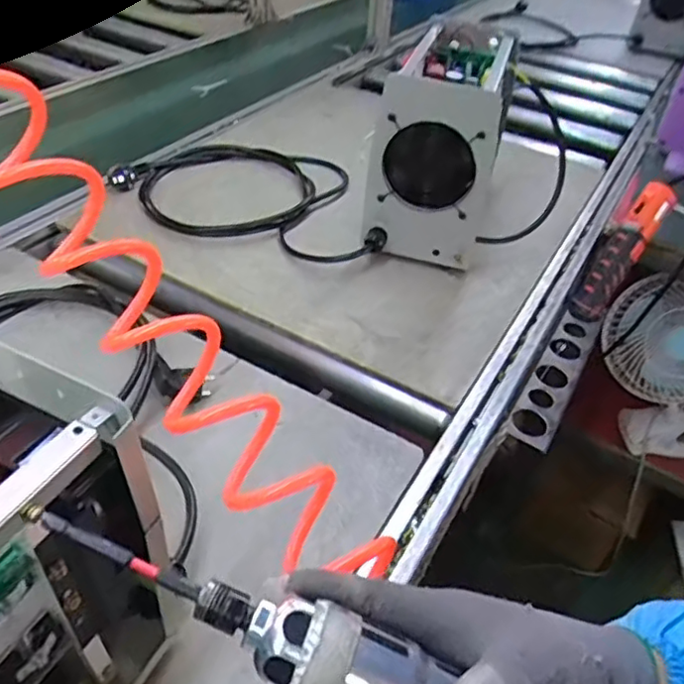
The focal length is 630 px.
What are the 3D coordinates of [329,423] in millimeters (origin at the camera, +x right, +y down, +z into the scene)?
(-13, 83, 644)

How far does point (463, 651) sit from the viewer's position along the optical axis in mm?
282

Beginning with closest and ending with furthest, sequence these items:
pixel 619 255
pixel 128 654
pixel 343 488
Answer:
pixel 128 654, pixel 343 488, pixel 619 255

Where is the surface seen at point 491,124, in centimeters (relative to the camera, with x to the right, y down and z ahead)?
(17.1, -24.9, 72.3)

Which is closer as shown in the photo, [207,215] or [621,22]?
[207,215]

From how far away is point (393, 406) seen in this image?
71.4 cm

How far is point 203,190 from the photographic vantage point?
3.139 feet

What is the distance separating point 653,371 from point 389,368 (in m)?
0.567

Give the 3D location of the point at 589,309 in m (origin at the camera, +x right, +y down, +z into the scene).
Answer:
(0.333, -0.043, 0.851)

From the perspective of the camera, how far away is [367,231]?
2.811 ft

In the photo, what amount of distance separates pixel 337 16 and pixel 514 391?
56.67 inches

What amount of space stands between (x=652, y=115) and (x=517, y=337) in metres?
0.984

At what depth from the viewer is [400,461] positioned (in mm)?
614

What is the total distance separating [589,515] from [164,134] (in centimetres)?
109.2

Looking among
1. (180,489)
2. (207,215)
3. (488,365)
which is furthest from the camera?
(207,215)

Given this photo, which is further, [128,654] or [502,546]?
[502,546]

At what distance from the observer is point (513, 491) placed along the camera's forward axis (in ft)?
4.474

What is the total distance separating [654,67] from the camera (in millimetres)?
1838

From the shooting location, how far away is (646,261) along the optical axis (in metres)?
0.985

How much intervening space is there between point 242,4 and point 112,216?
119.7cm

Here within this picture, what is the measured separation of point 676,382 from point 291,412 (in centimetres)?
70.8

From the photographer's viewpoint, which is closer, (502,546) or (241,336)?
(241,336)

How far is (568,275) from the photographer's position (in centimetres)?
88.4
